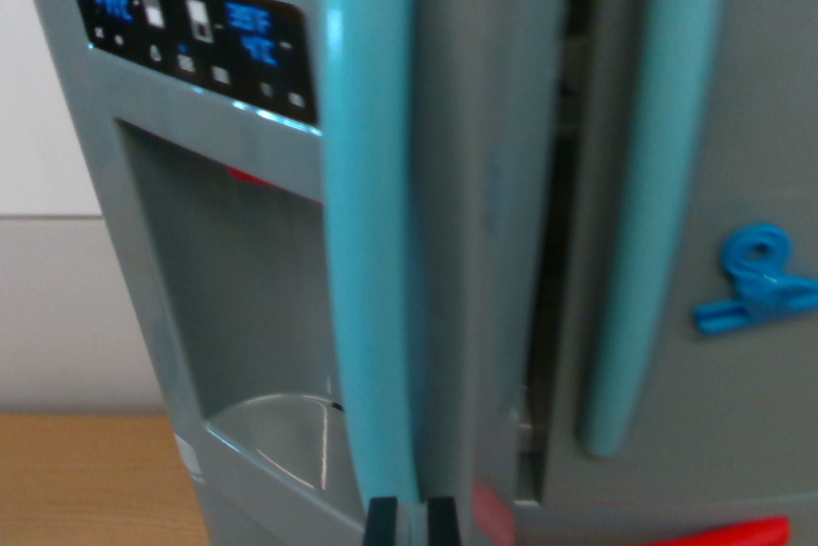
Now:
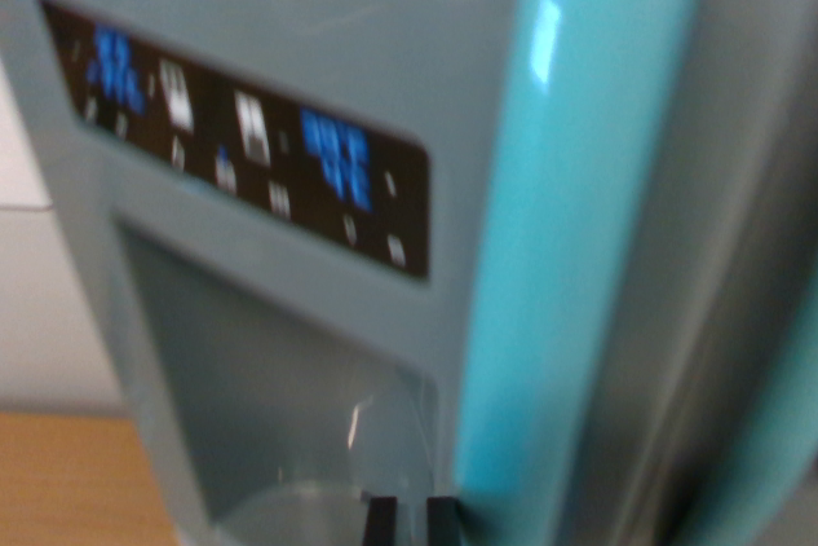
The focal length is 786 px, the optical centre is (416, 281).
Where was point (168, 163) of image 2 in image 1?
[149, 64]
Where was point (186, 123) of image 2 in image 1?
[159, 22]
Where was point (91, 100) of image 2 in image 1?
[99, 25]
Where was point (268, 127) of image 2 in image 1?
[208, 12]
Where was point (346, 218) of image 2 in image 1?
[266, 67]
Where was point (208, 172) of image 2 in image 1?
[178, 60]
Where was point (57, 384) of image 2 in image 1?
[65, 393]
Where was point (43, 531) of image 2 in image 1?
[55, 509]
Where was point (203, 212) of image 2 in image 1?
[177, 95]
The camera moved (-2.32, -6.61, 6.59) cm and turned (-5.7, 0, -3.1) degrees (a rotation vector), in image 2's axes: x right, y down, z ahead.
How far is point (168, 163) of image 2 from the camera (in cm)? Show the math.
In image 1: (149, 64)
Lens distortion: small
Without the rotation = (149, 64) rotated by (5.7, 0, 3.1) degrees = (155, -38)
Disparity in y = -38 - 163 = -201 px
Pixels from centre = -38 - 281 = -319 px
Depth = (focal length · move down - pixels from centre · move ahead) / disparity = (786 · (-6.61) - (-319) · 6.59) / (-201) = (-5195.46 - (-2102.21)) / (-201) = -3093.25 / (-201) = 15.4 cm
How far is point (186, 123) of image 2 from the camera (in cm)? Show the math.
In image 1: (159, 22)
Lens distortion: small
Without the rotation = (159, 22) rotated by (5.7, 0, 3.1) degrees = (166, -82)
Disparity in y = -82 - 123 = -205 px
Pixels from centre = -82 - 281 = -363 px
Depth = (focal length · move down - pixels from centre · move ahead) / disparity = (786 · (-6.61) - (-363) · 6.59) / (-205) = (-5195.46 - (-2392.17)) / (-205) = -2803.29 / (-205) = 13.7 cm
